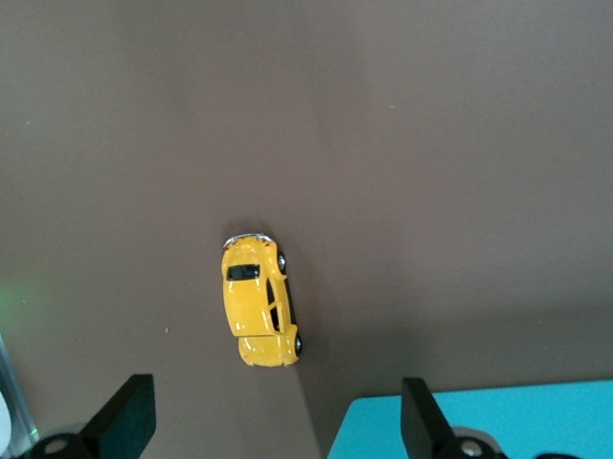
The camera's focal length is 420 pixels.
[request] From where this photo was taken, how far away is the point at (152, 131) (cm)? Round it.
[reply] Roughly 33 centimetres from the viewpoint.
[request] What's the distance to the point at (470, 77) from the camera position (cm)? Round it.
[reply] Roughly 26 centimetres.
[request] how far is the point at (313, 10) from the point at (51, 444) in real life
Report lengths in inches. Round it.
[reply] Roughly 11 inches in a straight line.
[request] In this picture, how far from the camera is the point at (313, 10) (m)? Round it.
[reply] Roughly 0.28 metres.
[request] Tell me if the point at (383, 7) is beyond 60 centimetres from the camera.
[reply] No
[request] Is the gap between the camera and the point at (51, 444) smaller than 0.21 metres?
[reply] Yes
